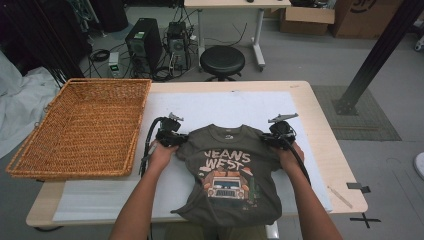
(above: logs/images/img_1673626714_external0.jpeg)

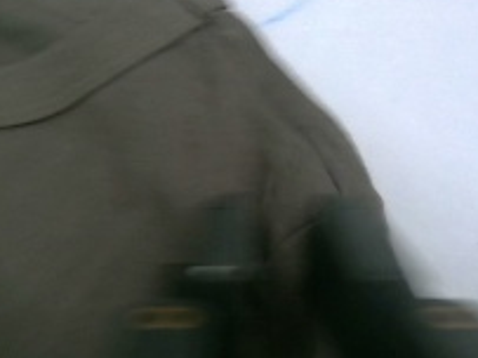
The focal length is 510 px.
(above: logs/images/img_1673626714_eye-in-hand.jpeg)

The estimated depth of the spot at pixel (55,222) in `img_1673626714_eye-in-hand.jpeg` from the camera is 0.101 m.
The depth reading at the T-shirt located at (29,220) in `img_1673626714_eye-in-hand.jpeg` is 0.102 m.
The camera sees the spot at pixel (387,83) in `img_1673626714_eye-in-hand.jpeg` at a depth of 0.138 m.
